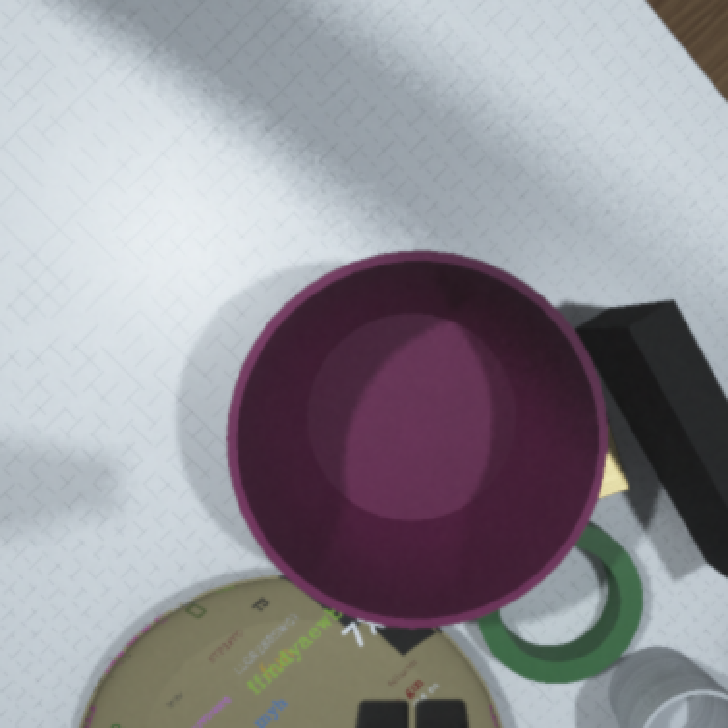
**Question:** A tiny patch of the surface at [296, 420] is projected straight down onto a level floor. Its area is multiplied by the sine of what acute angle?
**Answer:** ~24°

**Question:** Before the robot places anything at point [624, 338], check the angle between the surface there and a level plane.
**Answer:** ~89°

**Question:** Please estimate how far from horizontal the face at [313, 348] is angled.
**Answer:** ~69°

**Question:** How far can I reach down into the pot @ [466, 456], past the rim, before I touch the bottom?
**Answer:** ~0.105 m

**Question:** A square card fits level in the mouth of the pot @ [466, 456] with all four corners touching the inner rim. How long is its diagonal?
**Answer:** ~0.170 m

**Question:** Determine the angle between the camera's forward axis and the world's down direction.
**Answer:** ~3°

